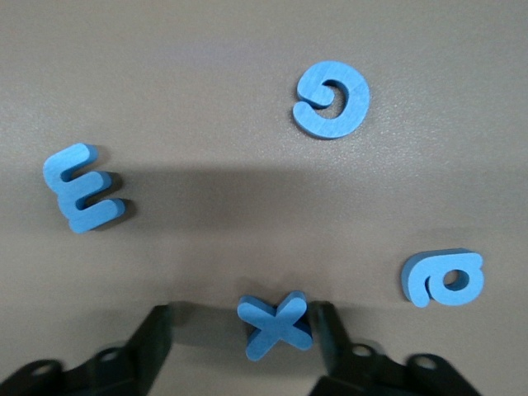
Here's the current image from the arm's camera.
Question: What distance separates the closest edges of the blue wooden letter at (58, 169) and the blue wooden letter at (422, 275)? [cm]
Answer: 13

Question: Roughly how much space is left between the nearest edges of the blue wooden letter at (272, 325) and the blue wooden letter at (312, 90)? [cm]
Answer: 7

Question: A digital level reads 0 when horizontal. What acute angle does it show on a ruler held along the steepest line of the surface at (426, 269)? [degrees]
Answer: 1

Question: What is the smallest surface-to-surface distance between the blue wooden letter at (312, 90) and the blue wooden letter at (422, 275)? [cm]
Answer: 6

